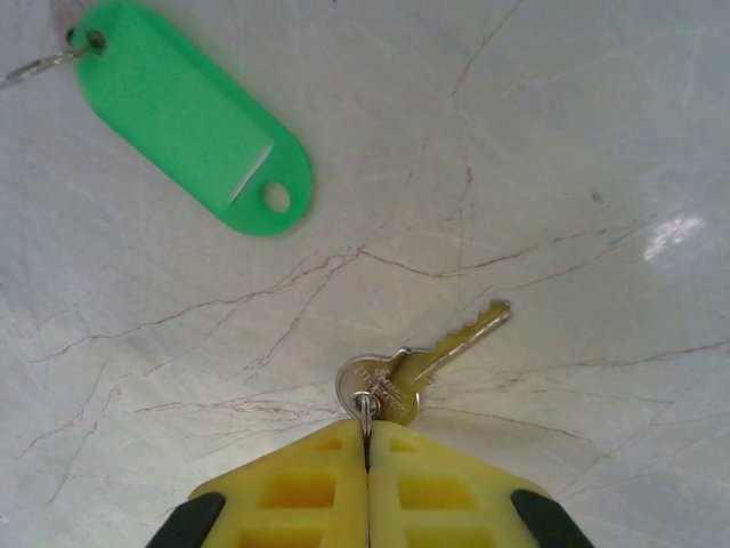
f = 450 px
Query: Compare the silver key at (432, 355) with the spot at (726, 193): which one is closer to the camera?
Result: the spot at (726, 193)
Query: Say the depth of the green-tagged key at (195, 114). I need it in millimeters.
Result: around 75 millimeters
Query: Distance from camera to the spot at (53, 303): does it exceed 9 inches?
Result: nope
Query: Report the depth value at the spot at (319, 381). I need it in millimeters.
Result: around 99 millimeters
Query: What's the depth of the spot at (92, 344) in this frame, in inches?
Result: around 5 inches
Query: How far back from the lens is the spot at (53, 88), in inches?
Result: around 3 inches
